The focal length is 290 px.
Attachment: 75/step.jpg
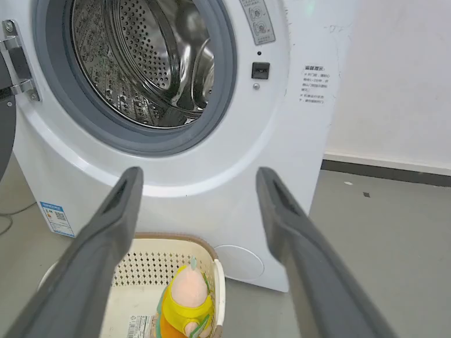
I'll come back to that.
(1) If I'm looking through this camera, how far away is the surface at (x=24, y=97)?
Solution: 48.7 cm or so.
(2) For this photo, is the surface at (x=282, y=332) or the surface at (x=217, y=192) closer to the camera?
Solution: That would be the surface at (x=217, y=192).
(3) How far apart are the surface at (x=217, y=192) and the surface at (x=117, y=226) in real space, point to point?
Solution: Roughly 41.6 cm.
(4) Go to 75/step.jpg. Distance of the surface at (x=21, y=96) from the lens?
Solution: Roughly 48.4 cm.
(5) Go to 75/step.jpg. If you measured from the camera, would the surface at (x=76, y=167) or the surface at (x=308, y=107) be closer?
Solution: The surface at (x=308, y=107).
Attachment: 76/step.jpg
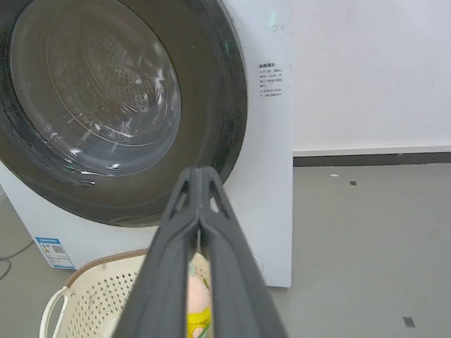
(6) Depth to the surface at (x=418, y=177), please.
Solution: 94.1 cm, roughly.
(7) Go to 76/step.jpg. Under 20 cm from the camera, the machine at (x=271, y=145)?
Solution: No.
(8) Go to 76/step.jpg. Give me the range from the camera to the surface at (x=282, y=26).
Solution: About 35.3 cm from the camera.
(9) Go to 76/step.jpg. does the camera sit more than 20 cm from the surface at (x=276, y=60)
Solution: Yes.
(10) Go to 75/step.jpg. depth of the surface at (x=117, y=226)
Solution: About 8.1 cm.
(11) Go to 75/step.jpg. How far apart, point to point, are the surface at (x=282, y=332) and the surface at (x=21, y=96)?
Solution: Somewhere around 67.5 cm.
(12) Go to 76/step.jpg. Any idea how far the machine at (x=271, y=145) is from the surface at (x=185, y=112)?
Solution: Straight line: 13.9 cm.
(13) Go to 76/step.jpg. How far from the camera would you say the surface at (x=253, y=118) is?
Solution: It's 42.3 cm away.
